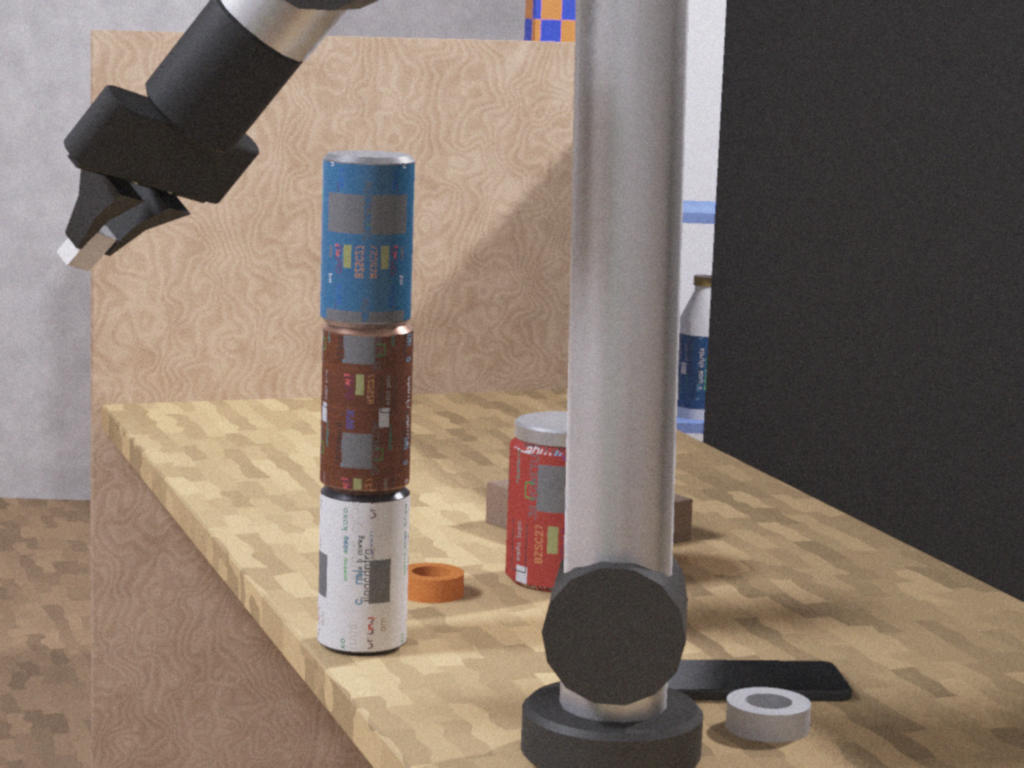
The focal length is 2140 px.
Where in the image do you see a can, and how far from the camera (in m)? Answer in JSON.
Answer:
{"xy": [363, 572], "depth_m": 1.559}

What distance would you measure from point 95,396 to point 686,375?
2.979ft

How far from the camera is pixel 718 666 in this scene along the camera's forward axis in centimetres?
155.5

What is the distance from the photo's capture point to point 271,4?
4.170 feet

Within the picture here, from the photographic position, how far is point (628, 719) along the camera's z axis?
1351 mm

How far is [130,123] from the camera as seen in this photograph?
50.24 inches

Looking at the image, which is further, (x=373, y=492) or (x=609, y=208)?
(x=373, y=492)

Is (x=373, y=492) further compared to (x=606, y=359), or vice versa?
(x=373, y=492)

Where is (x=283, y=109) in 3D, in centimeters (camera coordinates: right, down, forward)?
(-26.2, -31.4, 245.4)

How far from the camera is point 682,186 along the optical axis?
1318 millimetres

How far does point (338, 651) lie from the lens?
1.575 m

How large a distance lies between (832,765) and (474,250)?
127.2cm

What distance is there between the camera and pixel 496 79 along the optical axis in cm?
253.5

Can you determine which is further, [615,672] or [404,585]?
[404,585]

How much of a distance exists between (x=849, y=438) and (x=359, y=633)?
0.954 meters

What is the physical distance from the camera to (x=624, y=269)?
1.298m

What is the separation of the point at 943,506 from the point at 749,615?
54.9cm

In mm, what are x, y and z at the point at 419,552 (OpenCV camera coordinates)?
(-80, 147, 1866)
